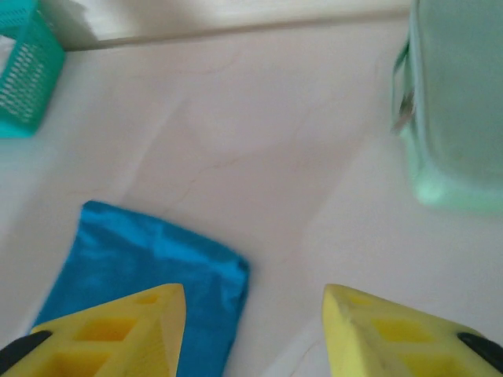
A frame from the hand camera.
How much space is there between your fingertips and the wrinkled cloth @ <126, 251> (cm)?
Answer: My estimate: 38.2 centimetres.
